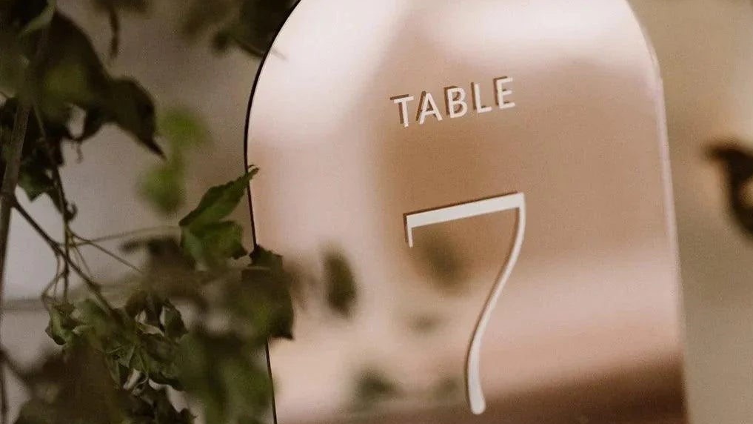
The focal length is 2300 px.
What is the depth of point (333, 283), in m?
0.591
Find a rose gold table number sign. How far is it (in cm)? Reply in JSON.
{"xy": [470, 283], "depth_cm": 61.8}
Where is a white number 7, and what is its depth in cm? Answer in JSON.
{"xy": [497, 283], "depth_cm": 62.1}
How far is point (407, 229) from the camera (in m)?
0.609
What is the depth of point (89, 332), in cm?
52.8
